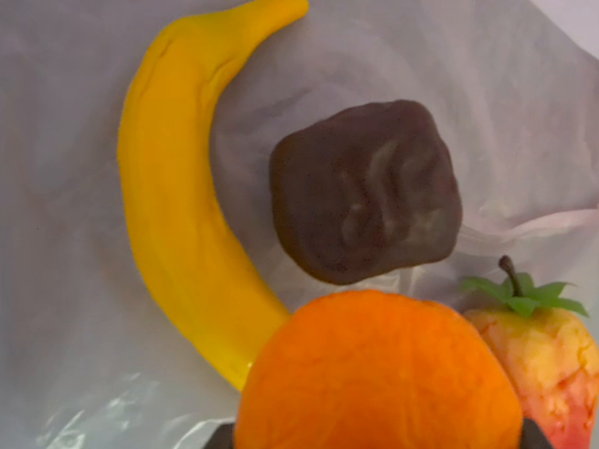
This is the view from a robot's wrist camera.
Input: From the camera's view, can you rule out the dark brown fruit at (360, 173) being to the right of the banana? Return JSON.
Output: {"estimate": "no"}
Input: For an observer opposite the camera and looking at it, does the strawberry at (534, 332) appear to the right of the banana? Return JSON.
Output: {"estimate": "no"}
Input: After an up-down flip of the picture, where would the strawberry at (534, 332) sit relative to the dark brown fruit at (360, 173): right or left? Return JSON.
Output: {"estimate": "right"}
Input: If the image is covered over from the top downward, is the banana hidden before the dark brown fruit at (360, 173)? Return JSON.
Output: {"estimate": "no"}
